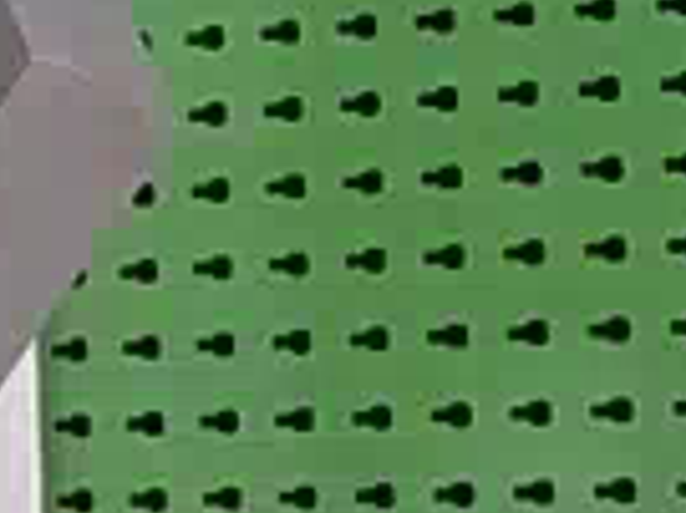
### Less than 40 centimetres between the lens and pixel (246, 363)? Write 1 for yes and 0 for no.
0

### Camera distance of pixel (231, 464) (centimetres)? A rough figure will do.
Pixel (231, 464) sits about 70 centimetres away.

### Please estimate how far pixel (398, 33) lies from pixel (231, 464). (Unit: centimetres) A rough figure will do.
About 29 centimetres apart.

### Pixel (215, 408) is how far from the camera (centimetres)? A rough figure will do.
Roughly 70 centimetres from the viewpoint.

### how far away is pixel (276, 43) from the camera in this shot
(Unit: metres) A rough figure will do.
Pixel (276, 43) sits about 0.72 metres away.

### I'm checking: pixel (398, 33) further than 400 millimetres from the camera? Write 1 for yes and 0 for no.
1

